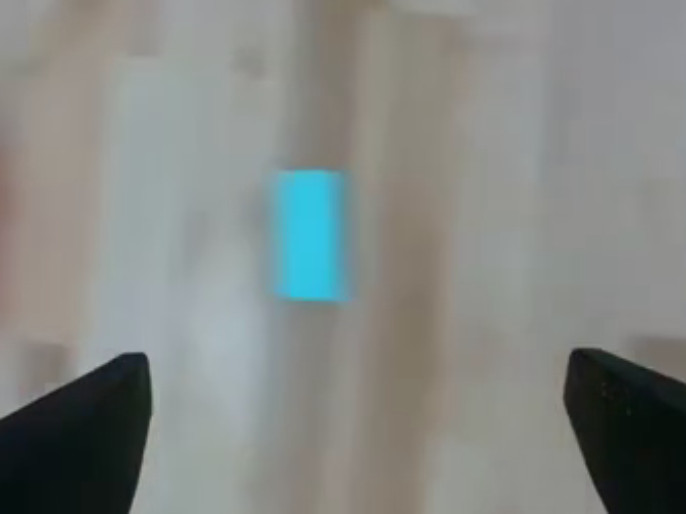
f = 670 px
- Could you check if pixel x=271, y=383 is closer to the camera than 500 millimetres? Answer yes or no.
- yes
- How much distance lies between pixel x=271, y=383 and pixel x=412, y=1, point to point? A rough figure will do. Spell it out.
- one hundred ninety-seven millimetres
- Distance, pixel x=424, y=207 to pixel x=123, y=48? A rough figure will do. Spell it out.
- one hundred seventy-two millimetres
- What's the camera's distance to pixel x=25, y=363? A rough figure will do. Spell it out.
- three hundred twenty-three millimetres
